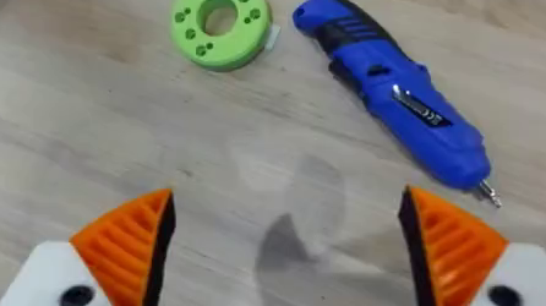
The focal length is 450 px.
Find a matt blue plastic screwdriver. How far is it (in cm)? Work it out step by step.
Position in the image: (370, 65)
Endpoints: (383, 122), (429, 77)
Size in pixels = sqrt((429 - 383)^2 + (122 - 77)^2) = 64 px
Real size ≈ 4.8 cm
Distance from the camera = focal length * real size / size in pixels = 450 * 4.8 / 64 = 33.8 cm
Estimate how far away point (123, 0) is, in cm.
43.4
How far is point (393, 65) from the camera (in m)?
0.345
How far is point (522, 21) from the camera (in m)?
0.377
